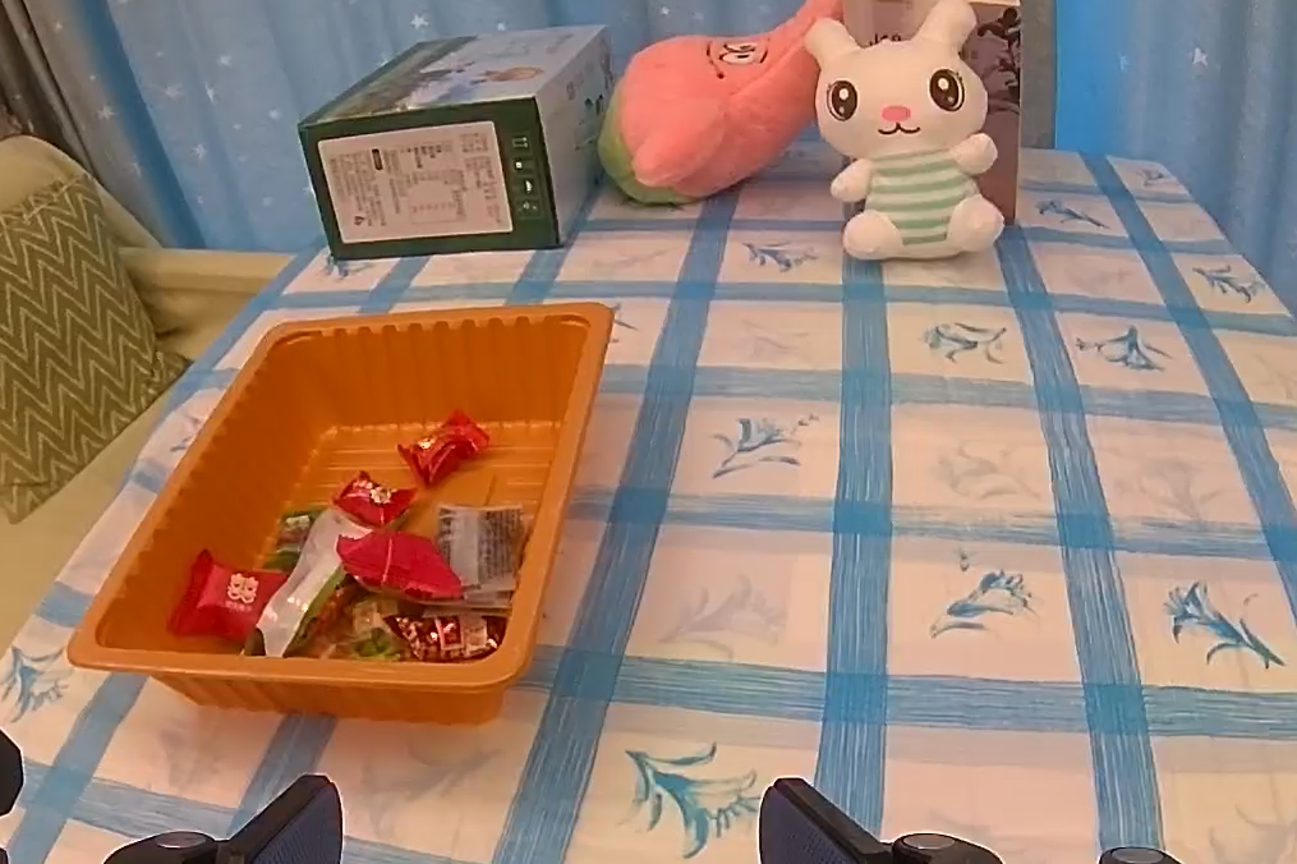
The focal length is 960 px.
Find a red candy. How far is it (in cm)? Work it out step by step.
Position in the image: (458, 436)
Edge pixels: (412, 469), (476, 423)
Apparent size = √((476 - 412)² + (469 - 423)²) = 79 px
Real size ≈ 4.6 cm
Depth = focal length × real size / apparent size = 960 × 4.6 / 79 = 55.9 cm
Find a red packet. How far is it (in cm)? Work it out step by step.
Position in the image: (394, 563)
Edge pixels: (338, 550), (458, 576)
Apparent size = √((458 - 338)² + (576 - 550)²) = 123 px
Real size ≈ 5.5 cm
Depth = focal length × real size / apparent size = 960 × 5.5 / 123 = 42.9 cm
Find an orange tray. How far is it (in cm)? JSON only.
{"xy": [330, 395], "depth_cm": 58.1}
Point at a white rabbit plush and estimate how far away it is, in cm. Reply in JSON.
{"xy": [905, 106], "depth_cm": 56.2}
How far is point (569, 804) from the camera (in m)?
0.377
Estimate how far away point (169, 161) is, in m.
1.383
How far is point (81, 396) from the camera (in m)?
1.252
